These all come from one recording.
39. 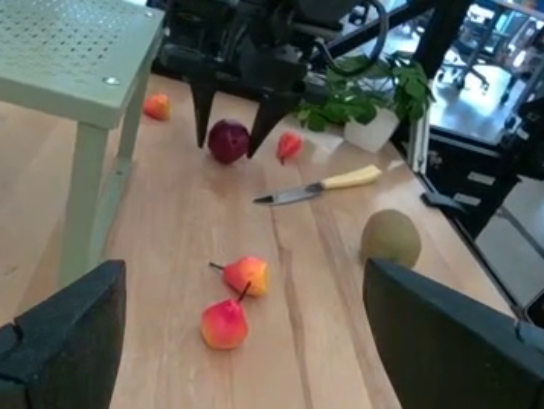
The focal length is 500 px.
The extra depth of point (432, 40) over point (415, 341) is 67.0 centimeters.
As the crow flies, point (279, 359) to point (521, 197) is 368.1 centimeters.
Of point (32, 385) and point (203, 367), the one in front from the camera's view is point (32, 385).
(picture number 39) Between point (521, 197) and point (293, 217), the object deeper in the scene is point (521, 197).
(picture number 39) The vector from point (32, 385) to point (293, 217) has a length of 44.7 centimeters.
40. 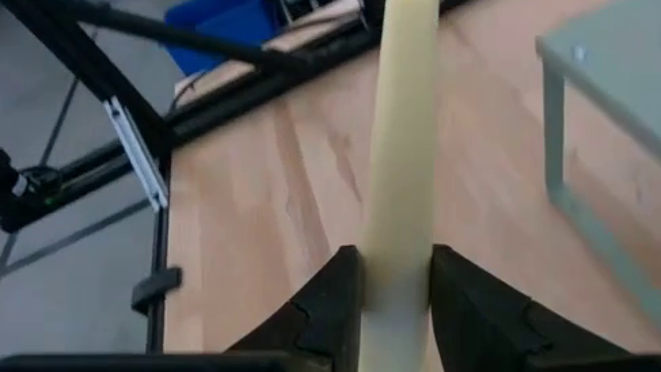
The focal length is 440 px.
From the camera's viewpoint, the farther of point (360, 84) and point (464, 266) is point (360, 84).
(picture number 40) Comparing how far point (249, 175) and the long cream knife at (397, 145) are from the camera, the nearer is the long cream knife at (397, 145).
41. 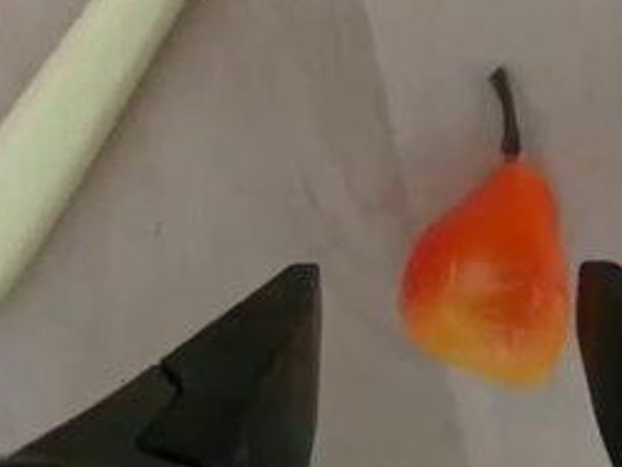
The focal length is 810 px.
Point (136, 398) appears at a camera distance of 7.0 centimeters.
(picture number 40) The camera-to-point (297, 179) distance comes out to 49.8 centimeters.
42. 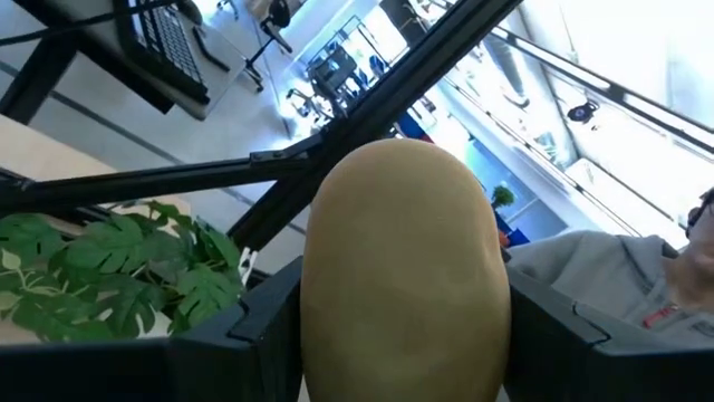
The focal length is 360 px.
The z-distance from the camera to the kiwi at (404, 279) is 7.5 centimeters.
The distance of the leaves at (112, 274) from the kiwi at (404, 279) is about 31.0 centimeters.
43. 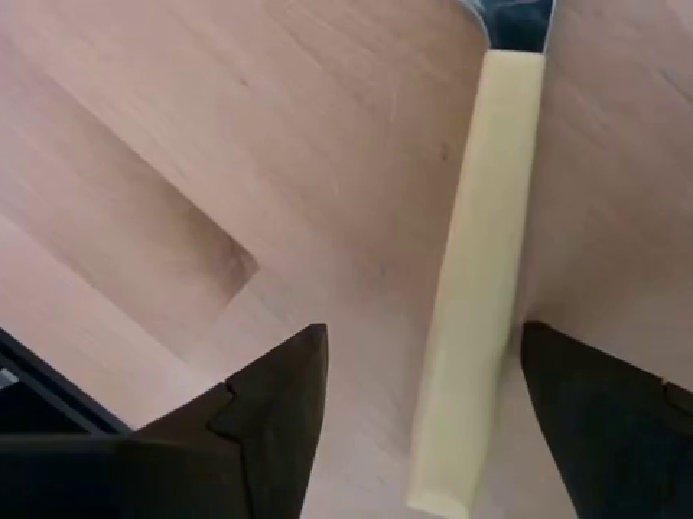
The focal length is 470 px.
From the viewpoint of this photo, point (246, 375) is 7.8 centimeters away.
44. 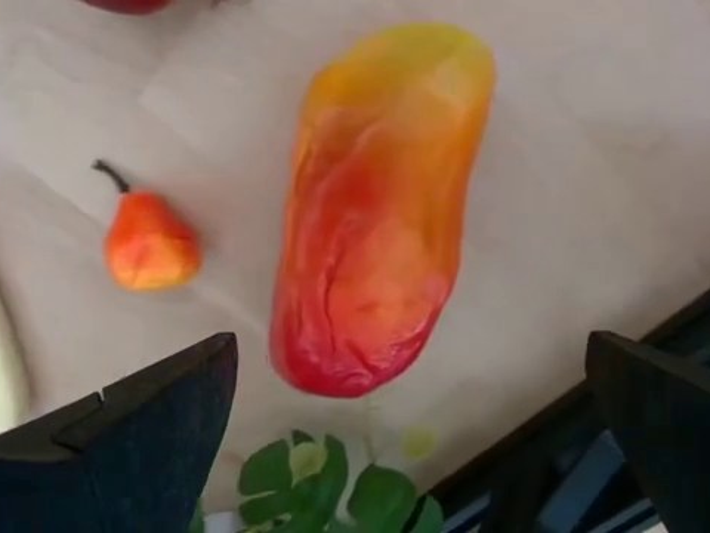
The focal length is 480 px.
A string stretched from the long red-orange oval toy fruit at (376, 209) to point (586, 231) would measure 9.7 centimeters.
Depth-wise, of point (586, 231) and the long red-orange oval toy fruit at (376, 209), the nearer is the long red-orange oval toy fruit at (376, 209).
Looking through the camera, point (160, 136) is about 16.6 centimeters away.
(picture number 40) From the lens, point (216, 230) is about 49.8 centimeters away.
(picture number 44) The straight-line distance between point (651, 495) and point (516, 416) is 13.4 centimeters.
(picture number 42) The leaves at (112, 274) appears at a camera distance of 29.5 centimeters.
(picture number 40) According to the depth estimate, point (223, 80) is 67.4 centimeters from the camera.
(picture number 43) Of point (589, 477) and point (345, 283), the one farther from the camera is point (345, 283).
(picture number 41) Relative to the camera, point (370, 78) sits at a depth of 14.0 centimeters.
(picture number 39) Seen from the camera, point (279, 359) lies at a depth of 33.5 centimeters.
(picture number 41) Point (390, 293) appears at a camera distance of 15.5 centimeters.
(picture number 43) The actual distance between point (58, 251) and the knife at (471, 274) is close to 10.2 centimeters.
